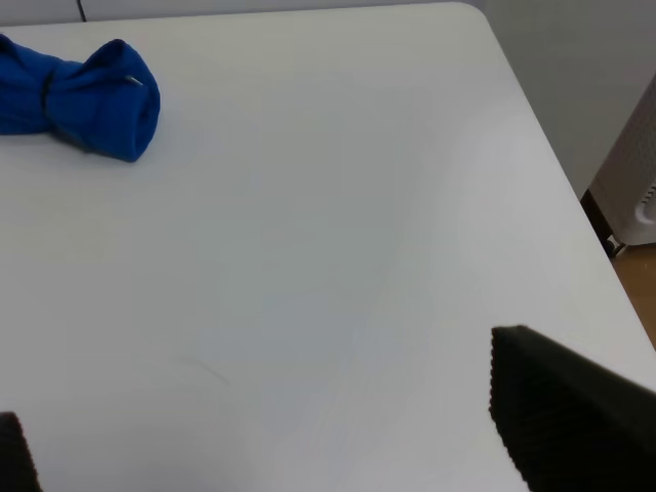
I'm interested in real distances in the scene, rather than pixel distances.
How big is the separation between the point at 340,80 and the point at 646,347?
30.2cm

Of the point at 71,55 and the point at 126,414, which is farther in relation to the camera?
the point at 71,55

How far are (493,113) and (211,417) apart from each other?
0.317m

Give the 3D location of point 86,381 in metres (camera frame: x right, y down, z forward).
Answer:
(-0.130, 0.072, 0.338)

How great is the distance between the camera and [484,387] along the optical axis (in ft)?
1.113

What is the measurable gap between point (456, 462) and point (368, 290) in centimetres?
11.2

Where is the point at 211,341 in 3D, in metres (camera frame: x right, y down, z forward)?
(-0.065, 0.053, 0.355)

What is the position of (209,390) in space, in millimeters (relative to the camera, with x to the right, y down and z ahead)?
(-63, 76, 336)

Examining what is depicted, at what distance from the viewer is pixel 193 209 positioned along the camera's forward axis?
41.8 centimetres

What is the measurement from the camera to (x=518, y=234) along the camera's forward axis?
1.341 ft

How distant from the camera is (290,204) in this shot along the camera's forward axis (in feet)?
1.386

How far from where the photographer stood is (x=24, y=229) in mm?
405

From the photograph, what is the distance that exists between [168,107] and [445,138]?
21.5cm

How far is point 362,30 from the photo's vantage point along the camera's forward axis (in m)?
0.555

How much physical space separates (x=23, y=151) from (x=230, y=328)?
22.0 centimetres

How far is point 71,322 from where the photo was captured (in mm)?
362

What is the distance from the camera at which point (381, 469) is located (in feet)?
1.019

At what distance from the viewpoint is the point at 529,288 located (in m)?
0.382

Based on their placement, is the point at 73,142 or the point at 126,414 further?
the point at 73,142

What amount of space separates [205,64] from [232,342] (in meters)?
0.271

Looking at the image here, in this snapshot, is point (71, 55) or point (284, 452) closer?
point (284, 452)
